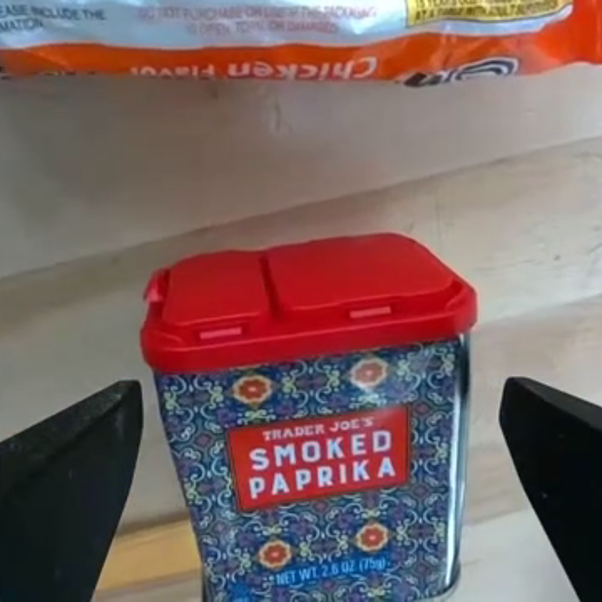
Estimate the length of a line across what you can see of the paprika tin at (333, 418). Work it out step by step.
Actual size ≈ 6.2 cm
Endpoints: (163, 418), (467, 418)
Apparent size = 467 - 163 = 304 px
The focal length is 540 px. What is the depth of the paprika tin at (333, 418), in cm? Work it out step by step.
Distance from the camera = focal length · actual size / apparent size = 540 · 6.2 / 304 = 11.0 cm
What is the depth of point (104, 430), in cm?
8.7
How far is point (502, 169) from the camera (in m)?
0.139
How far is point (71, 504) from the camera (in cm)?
7.8
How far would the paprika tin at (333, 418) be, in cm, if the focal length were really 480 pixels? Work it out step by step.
Distance from the camera = focal length · actual size / apparent size = 480 · 6.2 / 304 = 9.8 cm
